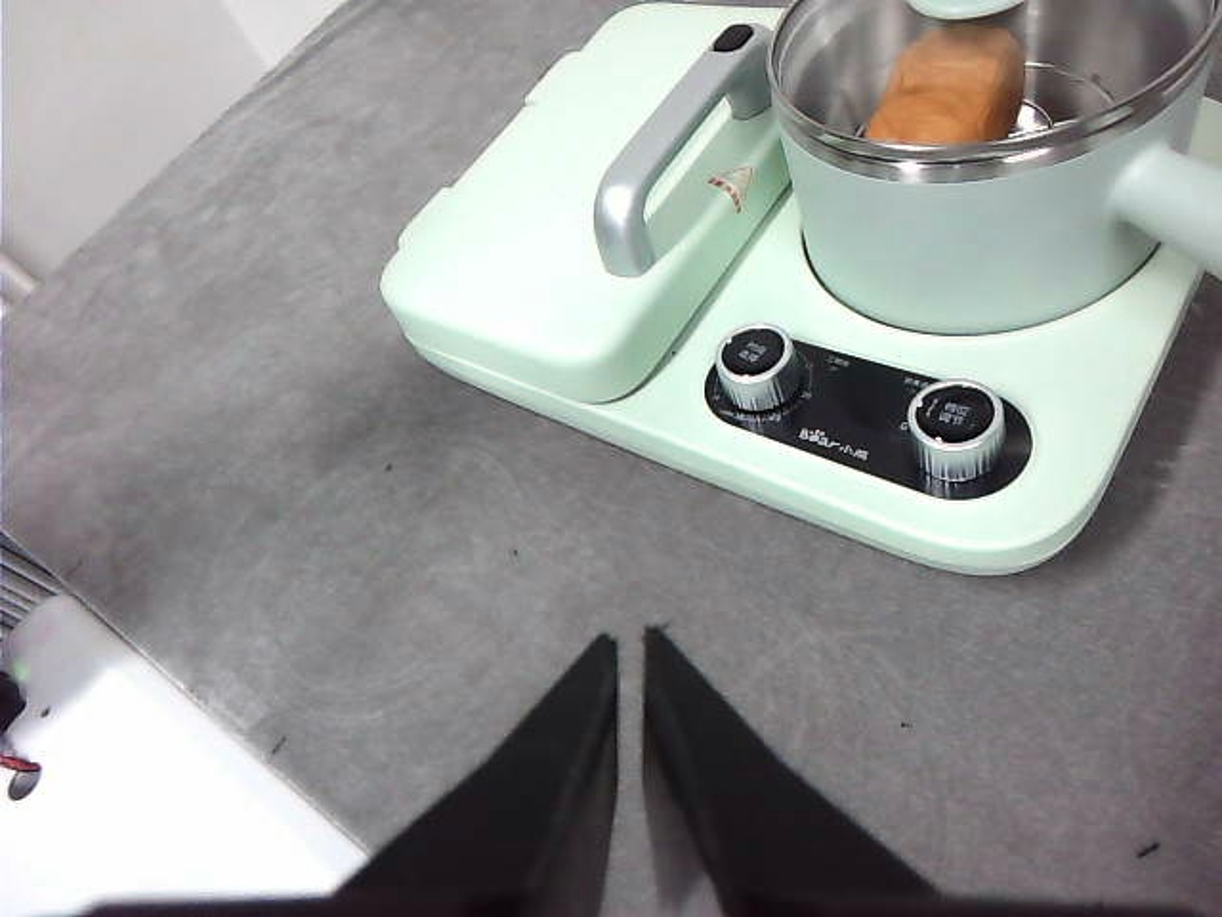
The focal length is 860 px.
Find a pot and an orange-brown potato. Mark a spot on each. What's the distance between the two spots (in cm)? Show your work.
Pot: pixel (993, 213), depth ≈ 30.2 cm
Orange-brown potato: pixel (942, 85), depth ≈ 31.9 cm
Difference across the image ≈ 5.3 cm
Depth difference = 31.9 - 30.2 = 1.7 cm
Straight-line distance = sqrt(difference across the image^2 + depth difference^2) = sqrt(5.3^2 + 1.7^2) = 5.6 cm
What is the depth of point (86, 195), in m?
1.37
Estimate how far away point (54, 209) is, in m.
1.35
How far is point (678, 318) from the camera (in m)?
0.40
